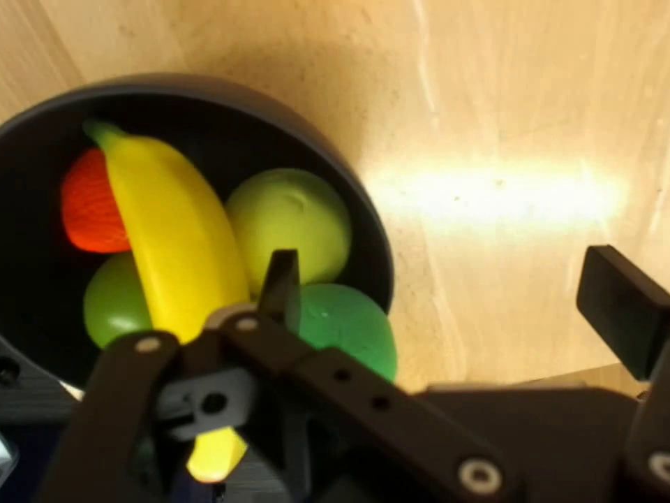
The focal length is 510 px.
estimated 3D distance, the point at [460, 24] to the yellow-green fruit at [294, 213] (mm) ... 107
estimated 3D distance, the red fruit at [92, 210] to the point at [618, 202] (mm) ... 260
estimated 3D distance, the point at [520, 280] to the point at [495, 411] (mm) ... 226
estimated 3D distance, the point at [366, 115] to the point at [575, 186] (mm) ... 118
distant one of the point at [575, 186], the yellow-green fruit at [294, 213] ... point at [575, 186]
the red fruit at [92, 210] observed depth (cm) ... 22.4
